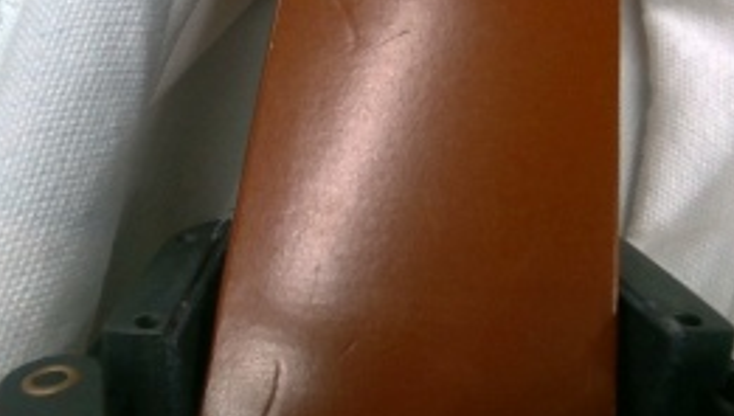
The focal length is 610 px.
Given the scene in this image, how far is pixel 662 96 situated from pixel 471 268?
88 millimetres

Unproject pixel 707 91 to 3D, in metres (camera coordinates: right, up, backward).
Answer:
(0.074, 0.025, -0.139)

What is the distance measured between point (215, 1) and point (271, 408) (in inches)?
3.84

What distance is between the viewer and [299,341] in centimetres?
7.3

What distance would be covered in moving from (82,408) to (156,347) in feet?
0.033

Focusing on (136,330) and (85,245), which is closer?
(136,330)

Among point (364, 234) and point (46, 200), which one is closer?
point (364, 234)

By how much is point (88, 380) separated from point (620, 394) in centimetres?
6.4

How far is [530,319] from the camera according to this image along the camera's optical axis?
7.6 centimetres

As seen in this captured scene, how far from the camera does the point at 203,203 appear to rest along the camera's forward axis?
0.130m

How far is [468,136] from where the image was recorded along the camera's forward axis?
8.2 cm

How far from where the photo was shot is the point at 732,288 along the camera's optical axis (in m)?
0.123

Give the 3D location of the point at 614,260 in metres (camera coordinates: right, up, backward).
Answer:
(0.031, -0.007, -0.079)

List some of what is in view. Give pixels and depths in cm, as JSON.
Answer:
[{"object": "brown box", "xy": [434, 245], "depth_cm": 7.8}]

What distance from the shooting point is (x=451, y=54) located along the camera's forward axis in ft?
0.280

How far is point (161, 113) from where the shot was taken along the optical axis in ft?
0.447

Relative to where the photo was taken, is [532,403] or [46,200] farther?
[46,200]

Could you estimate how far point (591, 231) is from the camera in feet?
0.260
